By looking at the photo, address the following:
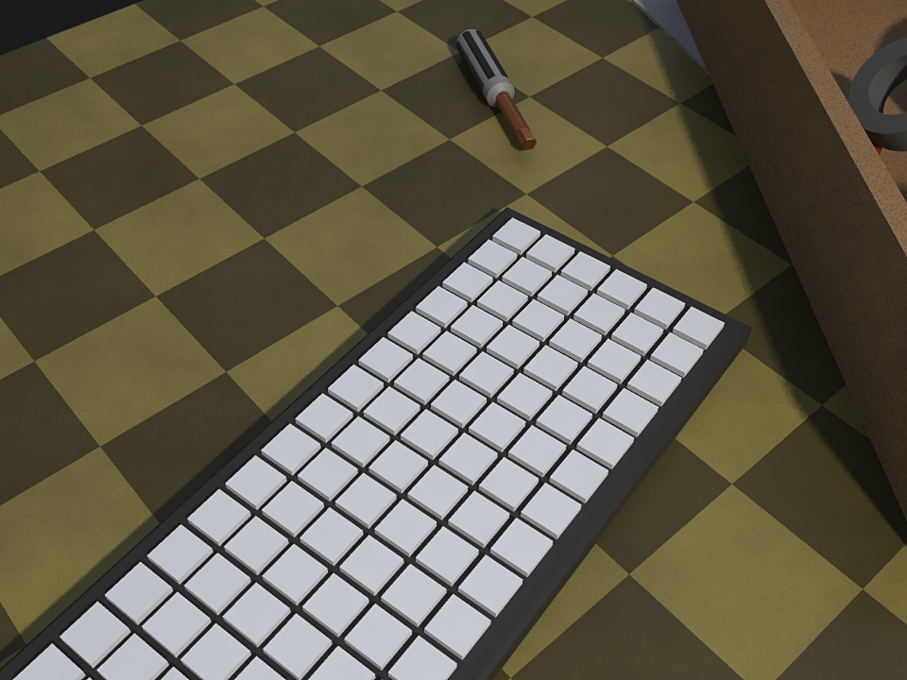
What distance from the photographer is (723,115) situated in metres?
0.55

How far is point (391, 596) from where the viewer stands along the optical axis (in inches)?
13.44

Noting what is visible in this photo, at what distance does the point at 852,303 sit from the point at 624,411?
0.355 ft

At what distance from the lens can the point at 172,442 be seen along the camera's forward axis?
40.5cm

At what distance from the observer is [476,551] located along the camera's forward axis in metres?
0.35

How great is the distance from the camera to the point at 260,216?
0.49 metres

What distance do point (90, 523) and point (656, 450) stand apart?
21.9 cm

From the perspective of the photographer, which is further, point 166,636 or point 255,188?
point 255,188

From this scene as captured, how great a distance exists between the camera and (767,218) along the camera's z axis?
19.50 inches

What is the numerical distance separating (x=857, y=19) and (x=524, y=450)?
0.40 m

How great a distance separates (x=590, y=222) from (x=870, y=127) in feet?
0.47

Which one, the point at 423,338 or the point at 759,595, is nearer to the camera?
the point at 759,595

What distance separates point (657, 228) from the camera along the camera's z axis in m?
0.49

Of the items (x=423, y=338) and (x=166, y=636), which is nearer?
(x=166, y=636)

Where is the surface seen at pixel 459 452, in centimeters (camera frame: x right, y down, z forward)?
(0.2, 4.3, 38.1)

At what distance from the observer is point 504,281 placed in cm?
44.5

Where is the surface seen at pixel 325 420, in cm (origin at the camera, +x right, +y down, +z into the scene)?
(-5.0, 3.2, 39.1)
